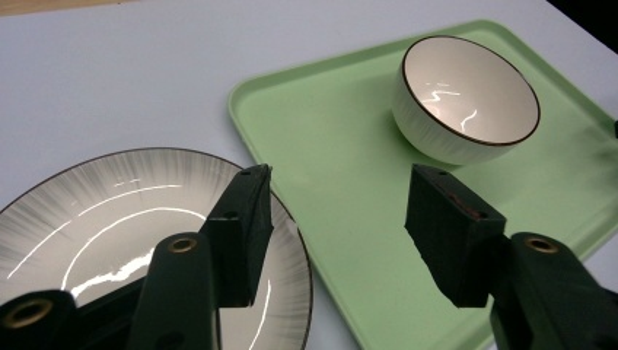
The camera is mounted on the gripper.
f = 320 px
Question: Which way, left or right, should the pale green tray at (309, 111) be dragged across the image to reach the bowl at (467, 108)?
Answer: right

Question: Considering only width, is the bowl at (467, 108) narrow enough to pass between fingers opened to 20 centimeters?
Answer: yes

